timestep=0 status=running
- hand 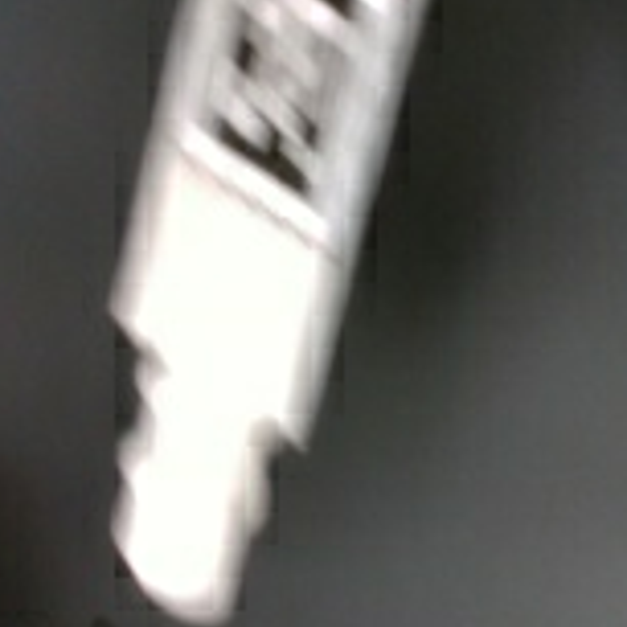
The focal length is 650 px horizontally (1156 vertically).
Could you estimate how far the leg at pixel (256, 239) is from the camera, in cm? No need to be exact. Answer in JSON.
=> {"result_cm": 11}
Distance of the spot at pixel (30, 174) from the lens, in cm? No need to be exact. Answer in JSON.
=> {"result_cm": 14}
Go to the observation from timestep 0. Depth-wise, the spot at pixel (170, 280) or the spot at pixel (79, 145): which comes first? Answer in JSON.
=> {"result": "spot at pixel (170, 280)"}
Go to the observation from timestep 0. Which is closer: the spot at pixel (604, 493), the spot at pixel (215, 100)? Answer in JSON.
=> {"result": "spot at pixel (215, 100)"}
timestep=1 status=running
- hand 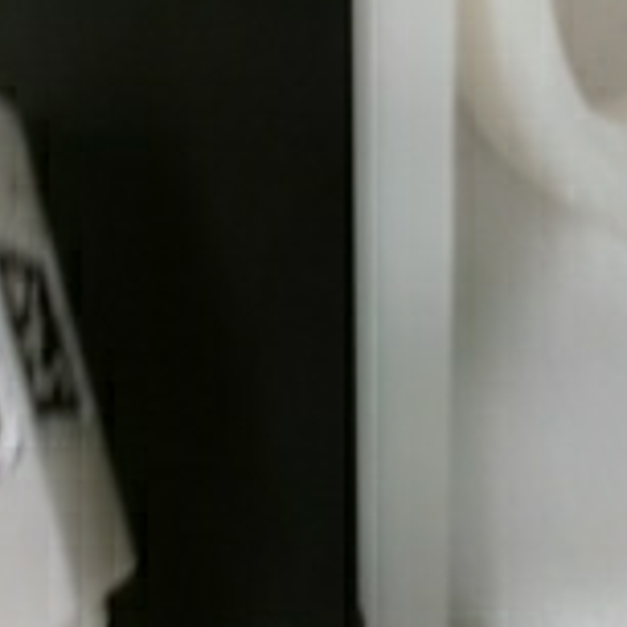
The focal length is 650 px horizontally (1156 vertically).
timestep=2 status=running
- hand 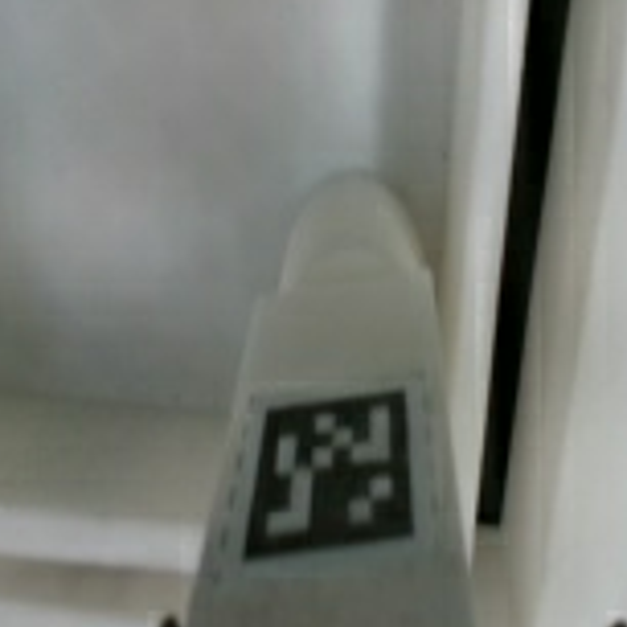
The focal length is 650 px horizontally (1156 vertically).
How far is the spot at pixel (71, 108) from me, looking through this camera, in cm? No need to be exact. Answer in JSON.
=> {"result_cm": 14}
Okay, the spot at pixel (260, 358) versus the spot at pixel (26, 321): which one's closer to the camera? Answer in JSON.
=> {"result": "spot at pixel (260, 358)"}
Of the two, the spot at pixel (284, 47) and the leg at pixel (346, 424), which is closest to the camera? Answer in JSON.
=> {"result": "leg at pixel (346, 424)"}
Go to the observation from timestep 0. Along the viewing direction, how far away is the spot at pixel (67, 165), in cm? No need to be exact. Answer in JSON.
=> {"result_cm": 14}
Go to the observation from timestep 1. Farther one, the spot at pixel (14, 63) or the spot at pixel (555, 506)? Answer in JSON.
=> {"result": "spot at pixel (14, 63)"}
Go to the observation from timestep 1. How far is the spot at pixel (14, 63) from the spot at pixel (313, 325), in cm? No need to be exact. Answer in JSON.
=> {"result_cm": 7}
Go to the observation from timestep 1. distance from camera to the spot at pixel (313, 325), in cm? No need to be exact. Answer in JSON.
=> {"result_cm": 14}
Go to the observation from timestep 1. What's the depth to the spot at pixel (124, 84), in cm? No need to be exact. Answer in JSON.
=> {"result_cm": 15}
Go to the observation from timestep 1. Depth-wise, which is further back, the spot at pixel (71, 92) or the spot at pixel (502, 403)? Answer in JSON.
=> {"result": "spot at pixel (71, 92)"}
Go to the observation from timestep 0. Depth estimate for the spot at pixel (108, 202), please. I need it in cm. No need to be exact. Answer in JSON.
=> {"result_cm": 14}
